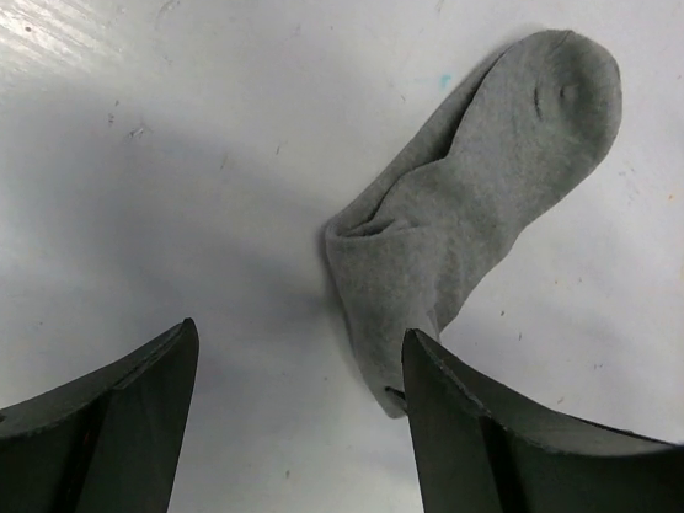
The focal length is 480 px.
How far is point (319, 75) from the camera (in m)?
0.177
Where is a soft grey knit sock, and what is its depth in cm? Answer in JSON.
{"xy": [530, 123], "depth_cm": 23.0}
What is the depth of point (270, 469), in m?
0.224
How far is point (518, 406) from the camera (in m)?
0.086
